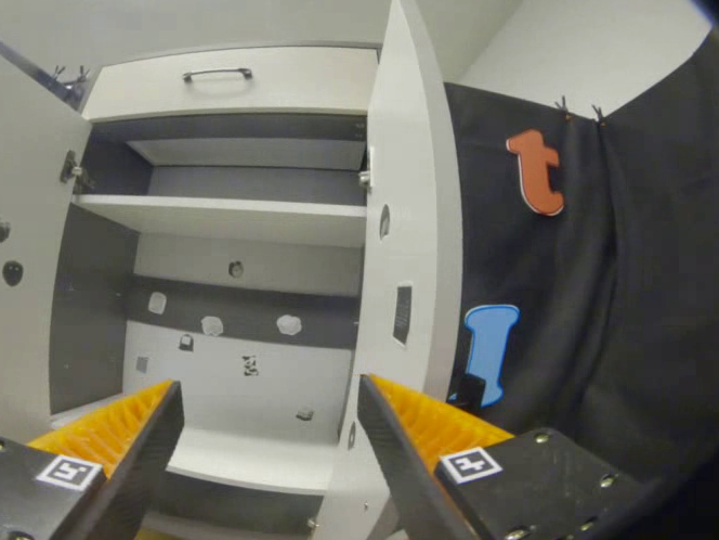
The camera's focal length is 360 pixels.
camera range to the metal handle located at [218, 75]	43.2 cm
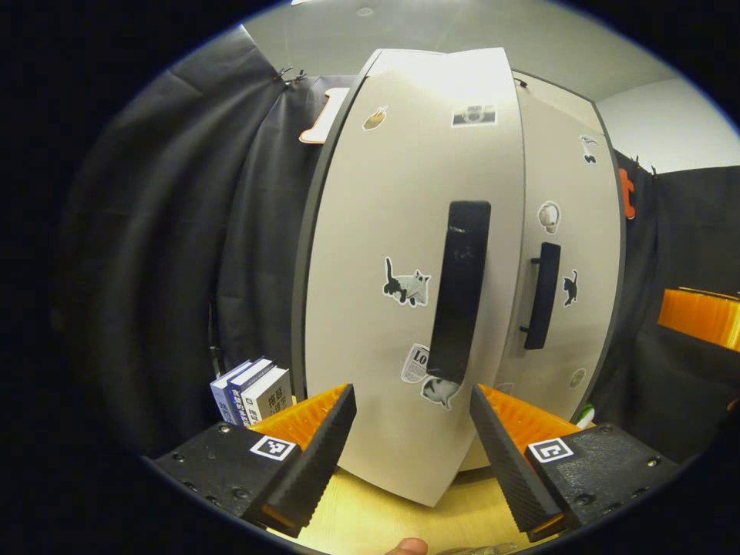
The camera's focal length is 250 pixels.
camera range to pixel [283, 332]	72.5 cm
